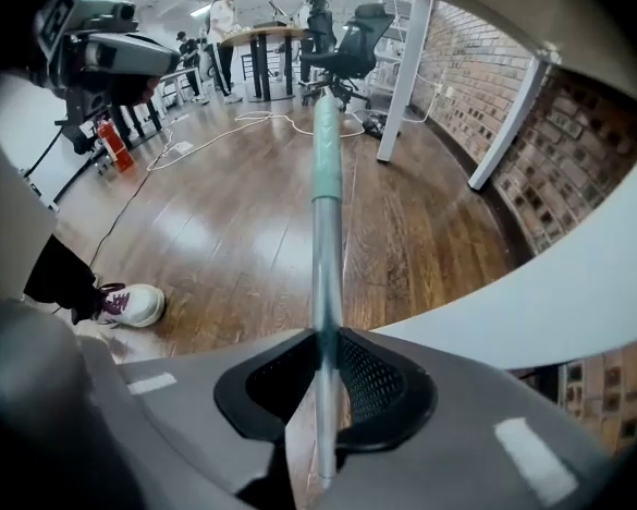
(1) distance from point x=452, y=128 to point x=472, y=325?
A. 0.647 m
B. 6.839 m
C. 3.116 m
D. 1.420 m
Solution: D
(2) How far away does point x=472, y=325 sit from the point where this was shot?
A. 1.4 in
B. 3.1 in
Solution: B
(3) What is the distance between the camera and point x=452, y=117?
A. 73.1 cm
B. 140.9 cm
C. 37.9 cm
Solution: A
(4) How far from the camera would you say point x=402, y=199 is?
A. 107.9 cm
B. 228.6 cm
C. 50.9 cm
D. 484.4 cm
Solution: C
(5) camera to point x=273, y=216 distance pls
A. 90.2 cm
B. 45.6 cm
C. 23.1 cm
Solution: B
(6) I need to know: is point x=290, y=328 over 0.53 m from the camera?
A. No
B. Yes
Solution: A
